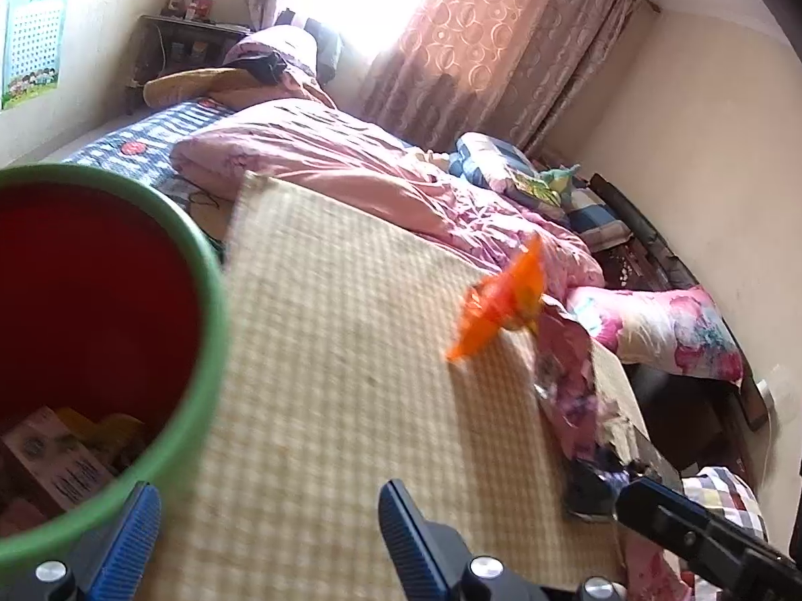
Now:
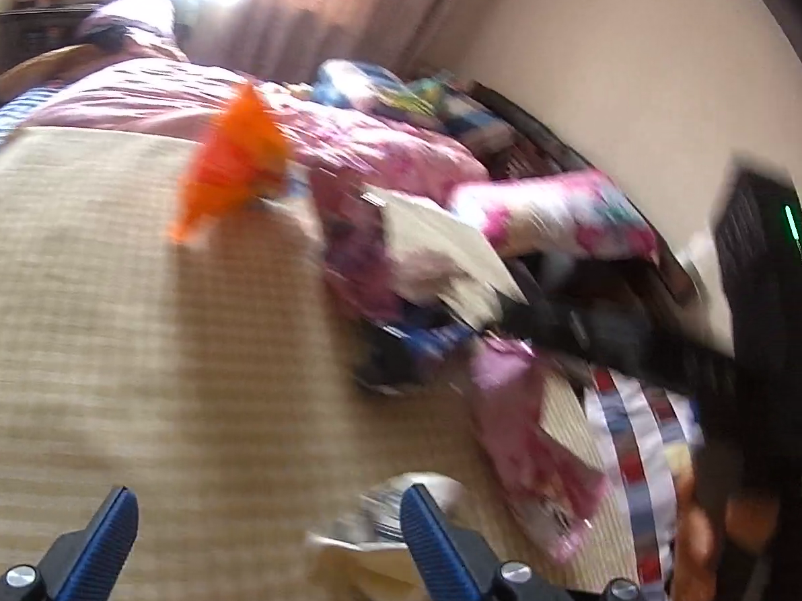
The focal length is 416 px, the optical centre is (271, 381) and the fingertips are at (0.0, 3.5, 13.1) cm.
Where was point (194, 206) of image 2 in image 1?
[467, 333]
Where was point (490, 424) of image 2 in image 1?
[632, 548]
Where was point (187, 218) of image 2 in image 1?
[460, 342]
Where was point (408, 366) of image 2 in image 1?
[601, 502]
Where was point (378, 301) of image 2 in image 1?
[585, 445]
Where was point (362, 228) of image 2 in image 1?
[576, 379]
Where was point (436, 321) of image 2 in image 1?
[609, 460]
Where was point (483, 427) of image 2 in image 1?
[626, 549]
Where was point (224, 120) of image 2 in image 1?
[517, 270]
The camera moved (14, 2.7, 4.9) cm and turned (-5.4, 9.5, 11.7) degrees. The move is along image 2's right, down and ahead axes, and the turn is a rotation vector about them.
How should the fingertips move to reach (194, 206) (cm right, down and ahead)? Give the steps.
Same point in image 1: (467, 333)
Lens distortion: too large to triangulate
Depth: about 25.0 cm
Right of the camera: about -5.0 cm
Down from the camera: about -11.4 cm
Offset = (right, down, depth) - fingertips = (-5.0, -11.4, 25.0) - (0.0, 3.5, 13.1) = (-5.0, -14.9, 11.9) cm
Between the fingers? no
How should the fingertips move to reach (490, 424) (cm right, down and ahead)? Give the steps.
Same point in image 1: (632, 548)
Lens distortion: too large to triangulate
Depth: about 22.7 cm
Right of the camera: about 13.3 cm
Down from the camera: about 2.6 cm
Offset = (right, down, depth) - fingertips = (13.3, 2.6, 22.7) - (0.0, 3.5, 13.1) = (13.3, -0.9, 9.6) cm
Between the fingers? no
